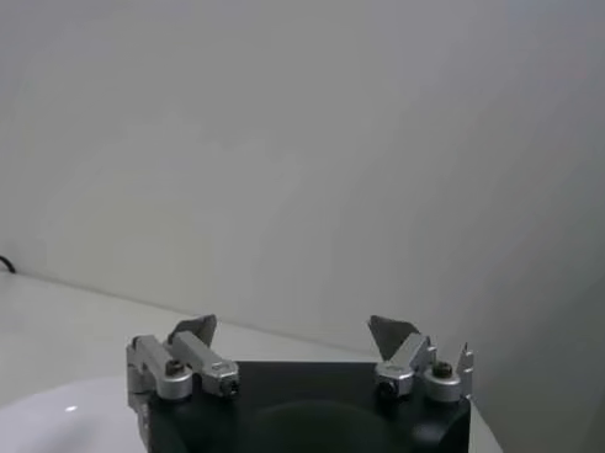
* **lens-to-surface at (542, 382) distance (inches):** 21.9
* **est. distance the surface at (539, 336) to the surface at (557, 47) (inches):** 14.0
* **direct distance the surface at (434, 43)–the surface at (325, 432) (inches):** 18.8
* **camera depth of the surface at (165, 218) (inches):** 21.1
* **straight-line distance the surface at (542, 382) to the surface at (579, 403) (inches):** 2.3
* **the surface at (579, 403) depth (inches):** 22.1
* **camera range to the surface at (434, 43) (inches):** 19.0
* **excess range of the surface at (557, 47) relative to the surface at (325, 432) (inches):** 14.1
